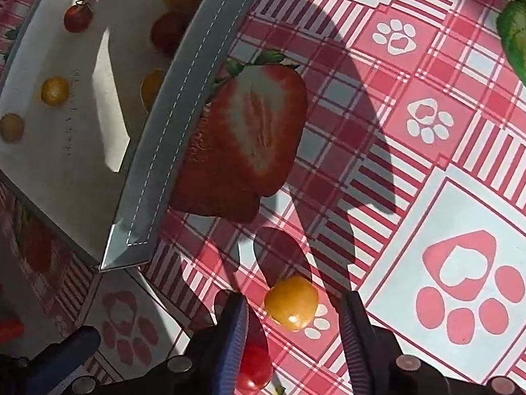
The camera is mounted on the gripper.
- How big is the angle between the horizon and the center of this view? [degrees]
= 67
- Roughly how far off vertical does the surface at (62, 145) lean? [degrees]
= 89
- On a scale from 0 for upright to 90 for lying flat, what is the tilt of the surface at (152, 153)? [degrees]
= 4
